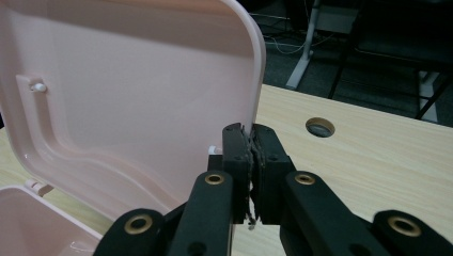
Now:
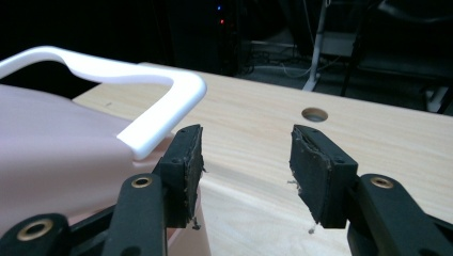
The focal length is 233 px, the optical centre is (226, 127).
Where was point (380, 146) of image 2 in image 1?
[392, 170]
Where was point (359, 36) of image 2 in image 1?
[360, 16]
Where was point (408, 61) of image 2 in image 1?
[408, 44]
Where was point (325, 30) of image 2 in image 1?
[321, 4]
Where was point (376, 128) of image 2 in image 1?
[387, 146]
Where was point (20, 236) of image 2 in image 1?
on the gripper
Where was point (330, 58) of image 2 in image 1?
[325, 34]
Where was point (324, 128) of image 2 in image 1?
[330, 145]
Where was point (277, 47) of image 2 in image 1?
[268, 19]
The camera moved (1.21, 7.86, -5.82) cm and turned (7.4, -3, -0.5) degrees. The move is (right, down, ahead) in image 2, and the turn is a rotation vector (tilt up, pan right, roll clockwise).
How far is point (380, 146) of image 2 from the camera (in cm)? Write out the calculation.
Match in image 1: (392, 170)
Lens distortion: small
With the camera's turn undone = (392, 170) rotated by (-7.4, 3, 0.5) degrees = (417, 206)
Parallax in y = 206 - 146 = 60 px
Pixels from centre = 206 - 127 = 79 px
Depth = (focal length × move down - pixels from centre × move ahead) / parallax = (233 × 7.86 - 79 × (-5.82)) / 60 = (1831.38 - (-459.78)) / 60 = 2291.16 / 60 = 38.2 cm
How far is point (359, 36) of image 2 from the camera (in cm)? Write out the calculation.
Match in image 1: (360, 16)
Lens distortion: small
With the camera's turn undone = (360, 16) rotated by (-7.4, 3, 0.5) degrees = (370, 49)
Parallax in y = 49 - 36 = 13 px
Pixels from centre = 49 - 127 = -78 px
Depth = (focal length × move down - pixels from centre × move ahead) / parallax = (233 × 7.86 - (-78) × (-5.82)) / 13 = (1831.38 - 453.96) / 13 = 1377.42 / 13 = 106.0 cm
